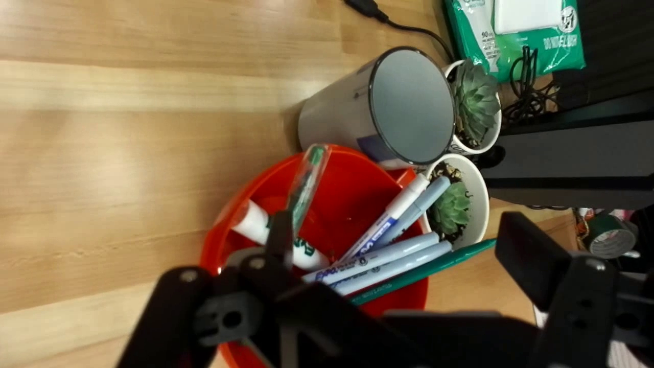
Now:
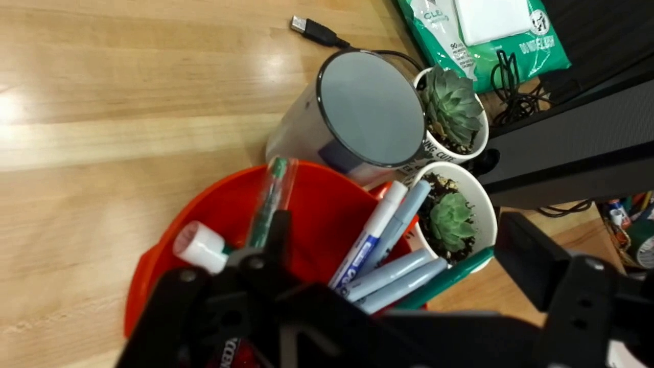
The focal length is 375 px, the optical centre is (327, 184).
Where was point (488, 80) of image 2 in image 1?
[508, 72]
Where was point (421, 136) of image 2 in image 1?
[448, 139]
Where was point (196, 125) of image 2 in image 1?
[238, 84]
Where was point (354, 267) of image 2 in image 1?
[373, 240]
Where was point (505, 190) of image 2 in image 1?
[504, 188]
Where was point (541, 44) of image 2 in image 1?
[563, 42]
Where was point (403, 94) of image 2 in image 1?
[441, 96]
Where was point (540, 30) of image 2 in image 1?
[567, 28]
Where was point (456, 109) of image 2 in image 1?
[476, 105]
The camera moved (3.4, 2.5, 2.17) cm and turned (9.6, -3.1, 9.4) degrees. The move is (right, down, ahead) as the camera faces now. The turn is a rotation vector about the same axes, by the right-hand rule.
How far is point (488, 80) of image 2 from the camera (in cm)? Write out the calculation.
Same point in image 1: (508, 72)
Lens distortion: small
Without the rotation = (508, 72) rotated by (-9.6, 3.1, -9.4) degrees = (510, 107)
Disparity in y = 107 - 80 = 27 px
Pixels from centre = 107 - 184 = -77 px
Depth = (focal length · move down - pixels from centre · move ahead) / disparity = (375 · 2.5 - (-77) · 2.17) / 27 = (937.5 - (-167.09)) / 27 = 1104.59 / 27 = 40.9 cm
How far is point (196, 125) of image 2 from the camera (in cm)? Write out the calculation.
Same point in image 1: (238, 84)
Lens distortion: small
Without the rotation = (238, 84) rotated by (-9.6, 3.1, -9.4) degrees = (252, 163)
Disparity in x = 252 - 196 = 56 px
Pixels from centre = 252 - 327 = -75 px
Depth = (focal length · move right - pixels from centre · move ahead) / disparity = (375 · 3.4 - (-75) · 2.17) / 56 = (1275 - (-162.75)) / 56 = 1437.75 / 56 = 25.7 cm
